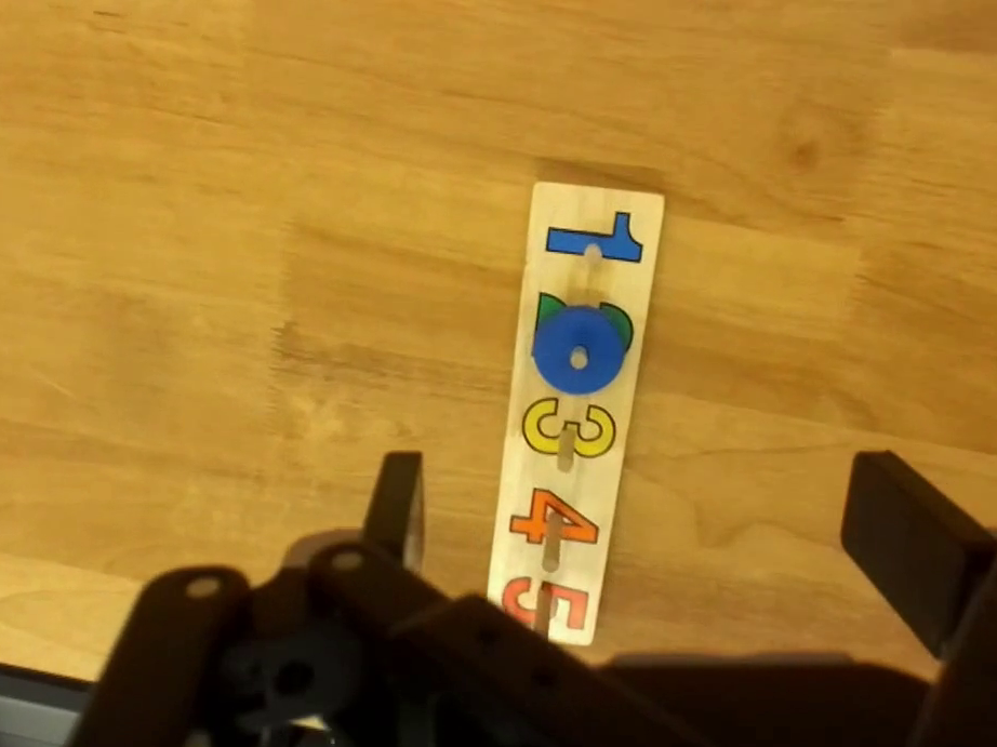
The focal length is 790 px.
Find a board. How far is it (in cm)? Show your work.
Position in the image: (581, 563)
Edge pixels: (508, 404), (630, 422)
Size in the image = √((630 - 508)² + (422 - 404)²) = 123 px
Real size ≈ 5.5 cm
Depth = focal length · real size / size in the image = 790 · 5.5 / 123 = 35.3 cm
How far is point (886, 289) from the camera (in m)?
0.328
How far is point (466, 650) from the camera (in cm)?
8.8
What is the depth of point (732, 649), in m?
0.389
